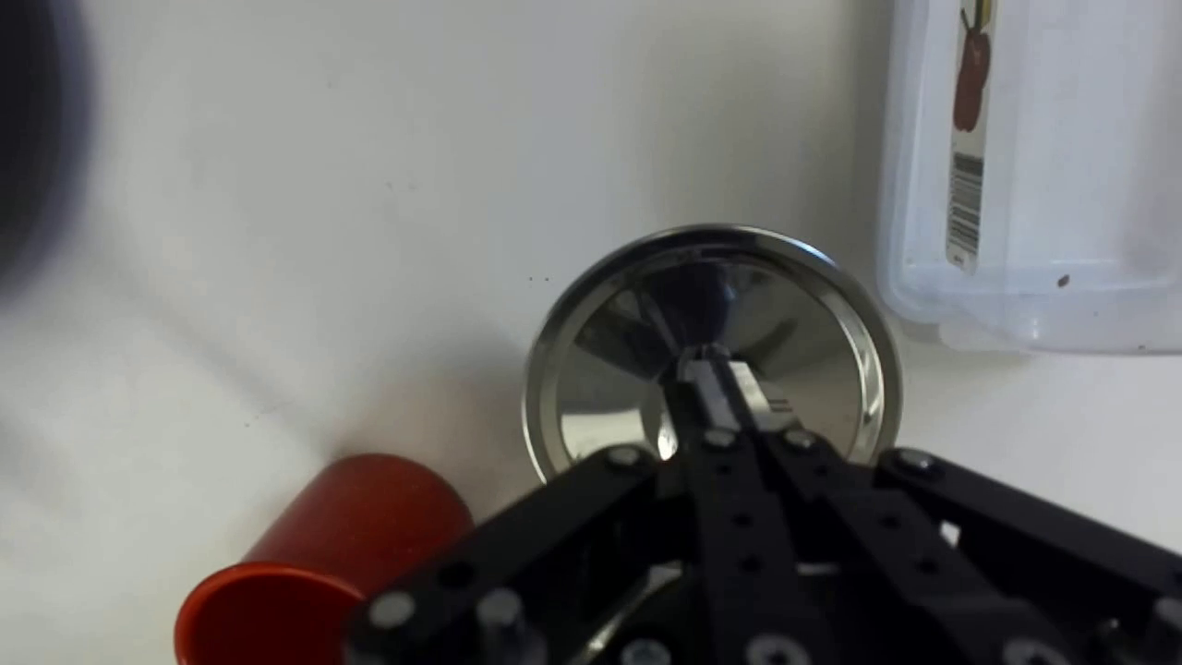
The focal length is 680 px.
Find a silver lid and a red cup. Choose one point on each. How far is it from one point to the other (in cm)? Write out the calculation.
Silver lid: pixel (732, 289), depth ≈ 17.5 cm
Red cup: pixel (375, 515), depth ≈ 24.6 cm
Gap across the image ≈ 13.9 cm
Depth gap = 24.6 − 17.5 = 7.1 cm
Distance = √(gap across the image² + depth gap²) = √(13.9² + 7.1²) = 15.6 cm
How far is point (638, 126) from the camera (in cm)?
23.4
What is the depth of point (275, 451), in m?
0.295
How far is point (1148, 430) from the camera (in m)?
0.249
